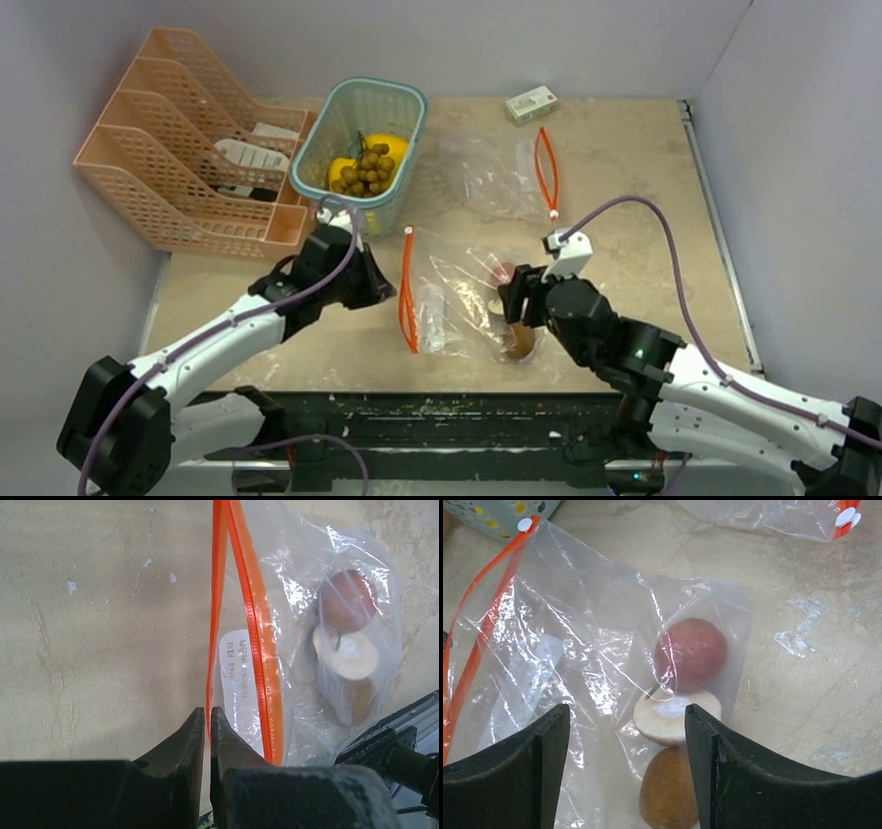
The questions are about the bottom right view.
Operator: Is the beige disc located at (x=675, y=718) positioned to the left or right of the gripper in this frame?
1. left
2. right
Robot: 2.
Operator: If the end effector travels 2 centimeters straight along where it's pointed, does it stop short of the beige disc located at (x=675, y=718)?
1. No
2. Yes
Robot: 2.
